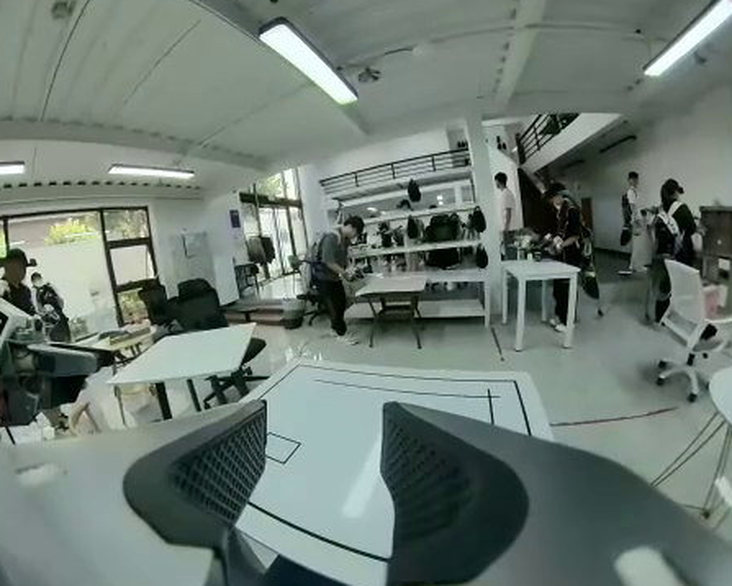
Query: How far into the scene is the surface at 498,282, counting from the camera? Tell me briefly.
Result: About 9.7 feet.
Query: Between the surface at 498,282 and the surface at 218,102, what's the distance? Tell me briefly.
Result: 12.3 feet
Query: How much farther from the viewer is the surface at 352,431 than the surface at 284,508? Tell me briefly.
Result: By about 0.6 feet.
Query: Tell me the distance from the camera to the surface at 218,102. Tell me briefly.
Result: 6.1 feet or so.
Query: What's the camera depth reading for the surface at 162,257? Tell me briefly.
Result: It's about 12.4 feet away.
